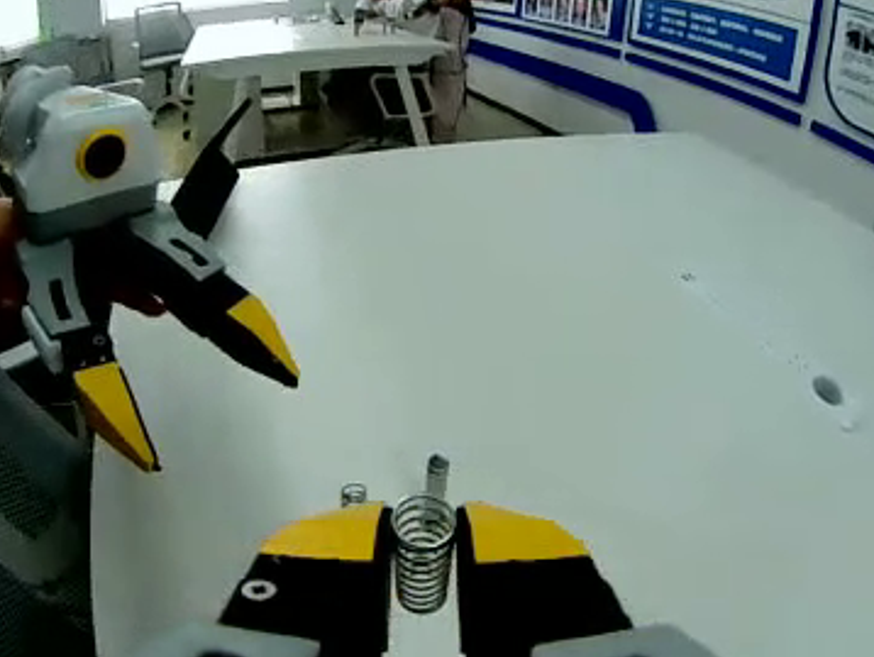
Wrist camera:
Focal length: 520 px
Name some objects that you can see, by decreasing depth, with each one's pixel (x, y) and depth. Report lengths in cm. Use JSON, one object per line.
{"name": "gray mesh chair", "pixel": [162, 32], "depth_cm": 363.6}
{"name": "white table", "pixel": [252, 50], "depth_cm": 206.5}

